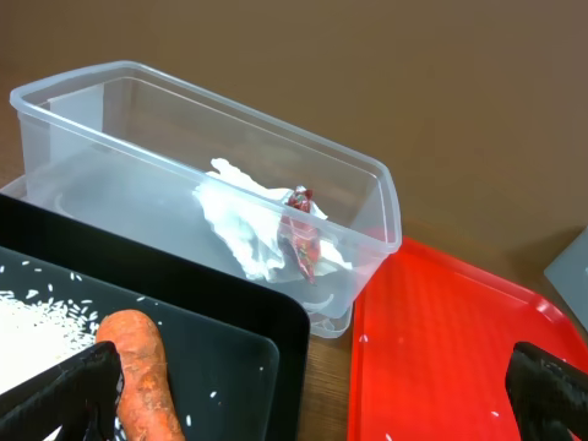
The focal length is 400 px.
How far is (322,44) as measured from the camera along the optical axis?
535mm

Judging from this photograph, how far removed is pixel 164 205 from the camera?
1.030 feet

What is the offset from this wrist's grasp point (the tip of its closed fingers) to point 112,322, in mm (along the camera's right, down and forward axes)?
(-114, 28, 150)

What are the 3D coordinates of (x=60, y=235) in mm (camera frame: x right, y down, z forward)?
(-174, 11, 306)

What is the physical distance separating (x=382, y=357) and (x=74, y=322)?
24.4 cm

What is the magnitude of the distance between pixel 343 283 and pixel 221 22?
0.41 m

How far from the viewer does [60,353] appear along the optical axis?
255 millimetres

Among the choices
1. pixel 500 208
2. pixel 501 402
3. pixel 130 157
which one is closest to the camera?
pixel 130 157

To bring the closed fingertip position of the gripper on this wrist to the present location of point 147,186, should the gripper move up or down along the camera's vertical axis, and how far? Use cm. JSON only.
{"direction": "up", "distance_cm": 5.9}

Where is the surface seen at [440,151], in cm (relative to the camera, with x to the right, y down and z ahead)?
(22.0, -10.4, 58.6)

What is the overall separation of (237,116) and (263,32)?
0.537 feet

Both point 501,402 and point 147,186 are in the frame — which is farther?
point 501,402

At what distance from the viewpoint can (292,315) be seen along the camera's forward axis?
1.015ft

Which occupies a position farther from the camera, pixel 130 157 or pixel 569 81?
pixel 569 81

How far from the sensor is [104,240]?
30.6 cm

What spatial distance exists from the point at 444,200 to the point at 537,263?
211mm

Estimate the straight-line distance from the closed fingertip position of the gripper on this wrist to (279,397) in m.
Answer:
0.20

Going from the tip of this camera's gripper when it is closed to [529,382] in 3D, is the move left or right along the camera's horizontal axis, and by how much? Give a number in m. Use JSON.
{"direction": "right", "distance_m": 0.047}

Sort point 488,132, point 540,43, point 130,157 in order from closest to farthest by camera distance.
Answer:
point 130,157 < point 540,43 < point 488,132

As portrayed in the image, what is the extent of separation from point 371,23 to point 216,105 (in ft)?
0.78

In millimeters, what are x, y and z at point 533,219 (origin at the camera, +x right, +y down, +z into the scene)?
(389, -1, 620)

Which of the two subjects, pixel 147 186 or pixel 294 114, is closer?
pixel 147 186

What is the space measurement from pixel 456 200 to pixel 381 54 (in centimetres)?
25.4

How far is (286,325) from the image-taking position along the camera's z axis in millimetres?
313

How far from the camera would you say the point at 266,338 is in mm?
321

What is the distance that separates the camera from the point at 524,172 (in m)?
0.58

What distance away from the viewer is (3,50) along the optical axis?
23.33 inches
